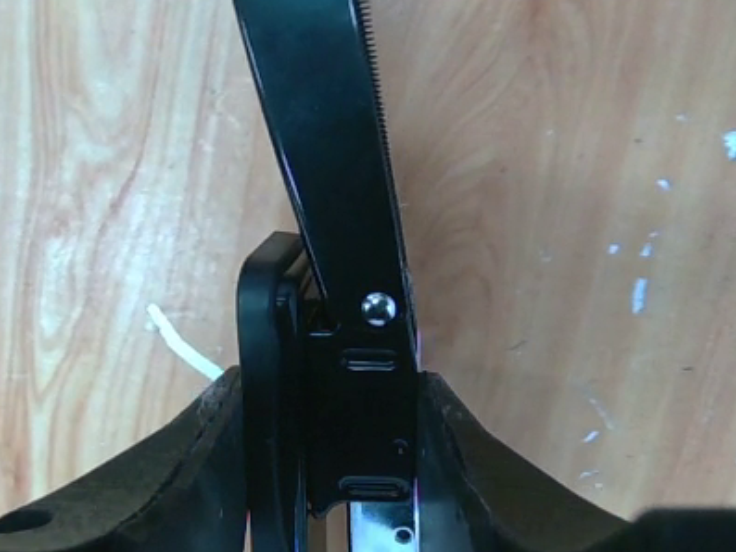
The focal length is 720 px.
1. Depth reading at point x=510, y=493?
It's about 8.4 cm away.
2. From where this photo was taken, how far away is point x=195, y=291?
Maybe 17.2 cm.
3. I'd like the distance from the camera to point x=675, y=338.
17.4 cm or so.
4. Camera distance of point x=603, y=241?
Somewhere near 16.8 cm.
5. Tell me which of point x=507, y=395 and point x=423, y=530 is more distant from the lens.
Point x=507, y=395, it's more distant.
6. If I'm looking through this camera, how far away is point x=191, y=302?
It's roughly 17.3 cm from the lens.
